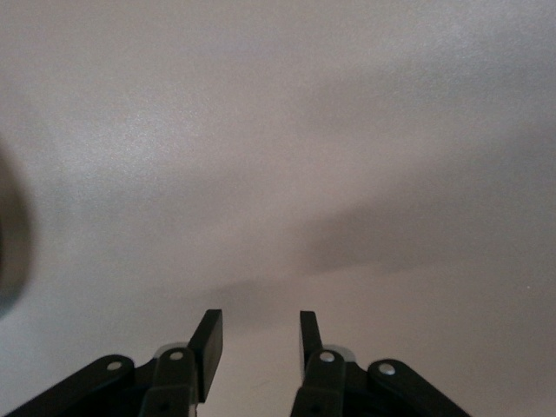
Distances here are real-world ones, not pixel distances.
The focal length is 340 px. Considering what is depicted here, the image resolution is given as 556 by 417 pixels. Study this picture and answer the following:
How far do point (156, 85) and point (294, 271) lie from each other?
143 mm

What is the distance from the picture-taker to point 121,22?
190mm

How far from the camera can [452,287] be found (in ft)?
0.726

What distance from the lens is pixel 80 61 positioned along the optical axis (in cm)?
19.7

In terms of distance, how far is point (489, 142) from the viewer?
19.6 centimetres

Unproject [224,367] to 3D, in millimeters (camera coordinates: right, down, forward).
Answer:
(-42, 116, 249)

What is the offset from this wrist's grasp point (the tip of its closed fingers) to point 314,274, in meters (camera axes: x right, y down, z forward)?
(0.033, -0.021, 0.060)

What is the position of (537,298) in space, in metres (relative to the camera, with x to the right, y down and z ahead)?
(0.169, 0.057, 0.220)

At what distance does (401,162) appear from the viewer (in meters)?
0.202

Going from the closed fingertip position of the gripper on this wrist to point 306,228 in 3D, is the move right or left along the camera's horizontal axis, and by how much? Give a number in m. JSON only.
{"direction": "right", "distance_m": 0.027}

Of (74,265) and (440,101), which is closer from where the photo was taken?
(440,101)

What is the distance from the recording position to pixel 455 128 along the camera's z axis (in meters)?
0.195

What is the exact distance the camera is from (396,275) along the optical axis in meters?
0.221

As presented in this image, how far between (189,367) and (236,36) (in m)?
0.169

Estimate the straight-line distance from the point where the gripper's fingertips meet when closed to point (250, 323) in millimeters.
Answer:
76

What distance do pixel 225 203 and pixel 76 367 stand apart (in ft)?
0.590

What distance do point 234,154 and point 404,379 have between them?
0.150 meters

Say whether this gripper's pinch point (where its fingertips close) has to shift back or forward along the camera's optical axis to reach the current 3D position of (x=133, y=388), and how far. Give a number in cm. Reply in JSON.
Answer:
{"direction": "back", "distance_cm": 5.9}

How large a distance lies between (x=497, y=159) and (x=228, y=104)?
162mm

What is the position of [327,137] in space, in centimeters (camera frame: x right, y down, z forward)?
(2.8, -4.4, 20.0)

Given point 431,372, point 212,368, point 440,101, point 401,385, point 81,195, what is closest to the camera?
point 401,385

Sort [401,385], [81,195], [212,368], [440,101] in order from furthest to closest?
[81,195] → [440,101] → [212,368] → [401,385]

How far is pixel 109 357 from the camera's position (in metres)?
0.110

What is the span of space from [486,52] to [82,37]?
229 mm

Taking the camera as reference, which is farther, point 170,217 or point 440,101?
point 170,217

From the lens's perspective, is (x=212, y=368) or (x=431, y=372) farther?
(x=431, y=372)

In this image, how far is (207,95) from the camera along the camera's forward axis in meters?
0.198
